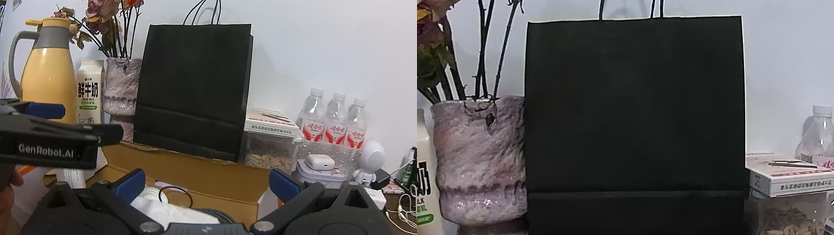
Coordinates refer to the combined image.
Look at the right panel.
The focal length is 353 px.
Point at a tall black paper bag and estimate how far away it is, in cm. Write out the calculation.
Position in the image: (636, 139)
Endpoints: (525, 151), (745, 142)
Size in pixels = √((745 - 525)² + (151 - 142)²) = 220 px
Actual size ≈ 25.1 cm
Distance from the camera = focal length · actual size / size in pixels = 353 · 25.1 / 220 = 40.3 cm
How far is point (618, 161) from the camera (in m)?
0.394
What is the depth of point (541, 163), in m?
0.392
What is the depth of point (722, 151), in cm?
38.9
